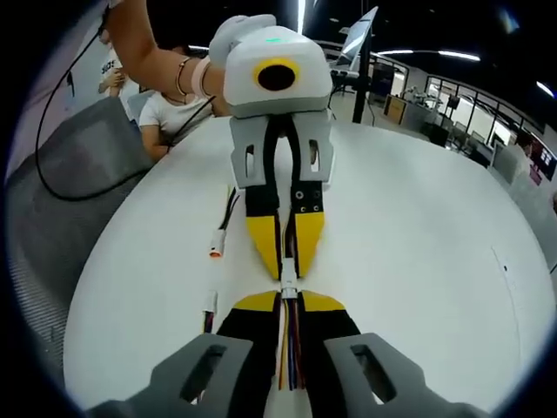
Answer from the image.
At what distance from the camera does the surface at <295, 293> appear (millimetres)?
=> about 115 millimetres
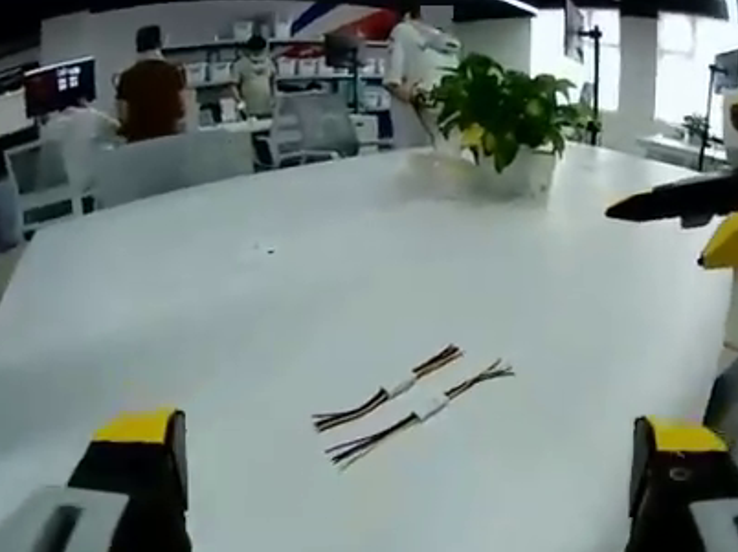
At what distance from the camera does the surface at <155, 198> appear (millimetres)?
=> about 950 millimetres
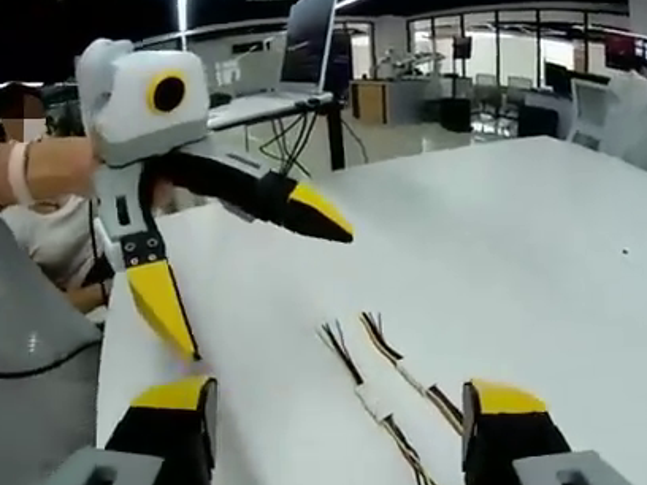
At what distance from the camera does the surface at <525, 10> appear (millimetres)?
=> about 3555 millimetres
